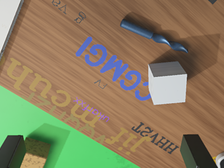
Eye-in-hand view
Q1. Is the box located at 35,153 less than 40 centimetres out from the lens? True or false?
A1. True.

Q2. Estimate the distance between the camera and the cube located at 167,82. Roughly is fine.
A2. 20 centimetres.

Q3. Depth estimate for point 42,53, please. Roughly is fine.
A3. 22 centimetres.

